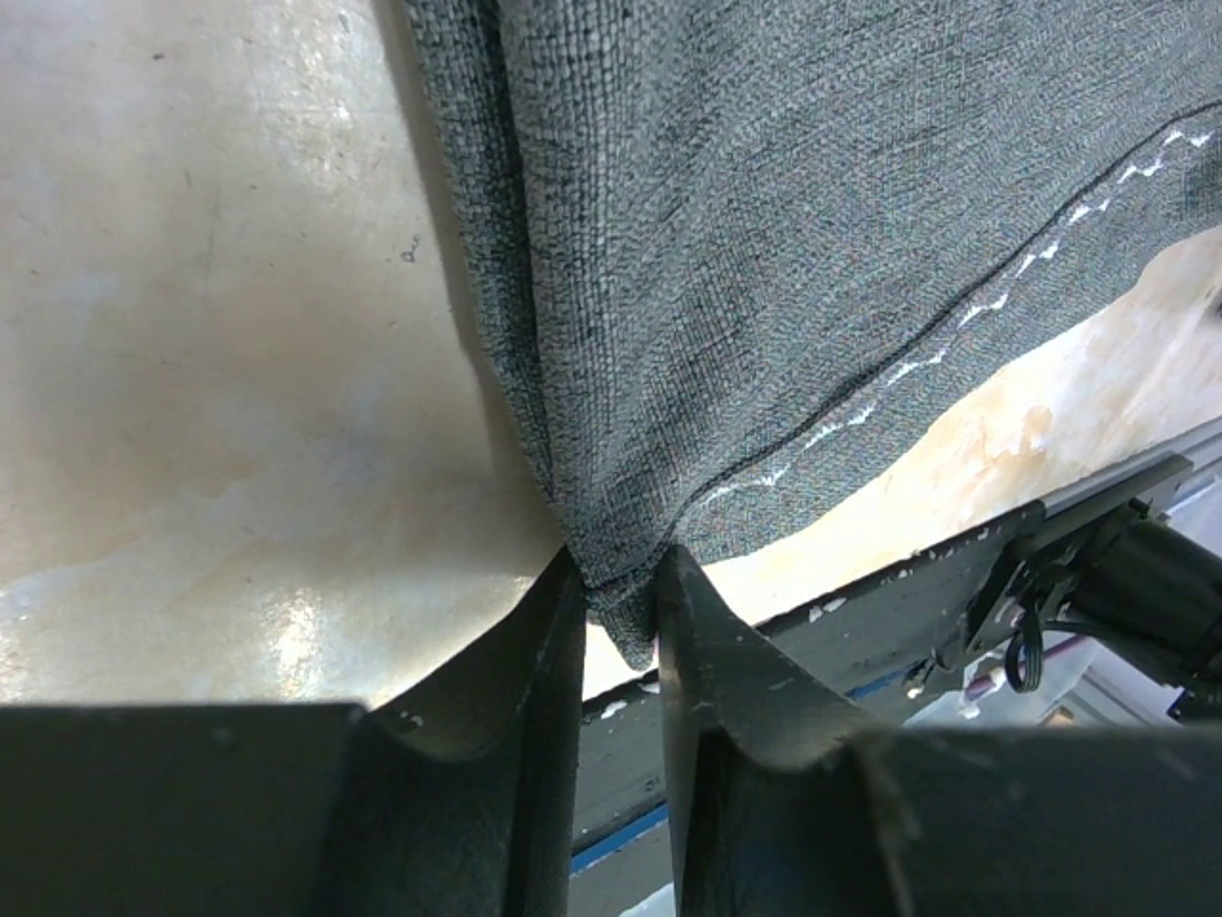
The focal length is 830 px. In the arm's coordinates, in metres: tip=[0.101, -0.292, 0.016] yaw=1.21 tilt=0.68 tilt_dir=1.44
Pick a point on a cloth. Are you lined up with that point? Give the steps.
Cloth: at (806, 199)
Where the gripper would land if it went straight down: (597, 542)
Error right in the image ~ 0.035 m
Error up in the image ~ 0.060 m
Image right, in the arm's axes = (cos(yaw), sin(yaw)) = (cos(1.21), sin(1.21)) = (0.353, 0.936)
Image up, in the arm's axes = (-sin(yaw), cos(yaw)) = (-0.936, 0.353)
Move = error right * image right + error up * image up = 0.035 * (0.353, 0.936) + 0.060 * (-0.936, 0.353) = (-0.044, 0.054) m
Target = tip + move = (0.101, -0.292) + (-0.044, 0.054) = (0.057, -0.238) m
Length of the move = sqrt((-0.044)**2 + 0.054**2) = 0.070 m
Lined up (within 0.02 m)? 0.070 >= 0.02, so no
